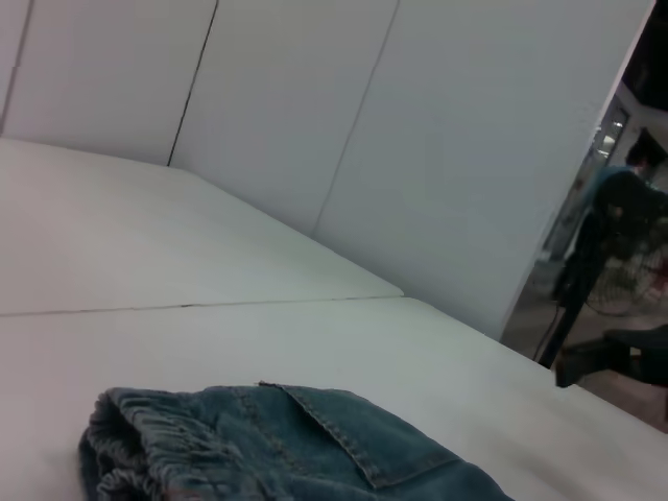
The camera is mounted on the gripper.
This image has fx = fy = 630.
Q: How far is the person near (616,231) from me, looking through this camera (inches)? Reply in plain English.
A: About 64.9 inches from the camera.
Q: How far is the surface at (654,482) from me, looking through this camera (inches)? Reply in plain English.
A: About 25.2 inches from the camera.
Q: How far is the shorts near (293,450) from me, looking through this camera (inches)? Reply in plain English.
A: About 15.2 inches from the camera.
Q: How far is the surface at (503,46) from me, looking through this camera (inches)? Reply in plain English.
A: About 38.3 inches from the camera.
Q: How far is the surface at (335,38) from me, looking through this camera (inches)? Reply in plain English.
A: About 44.1 inches from the camera.
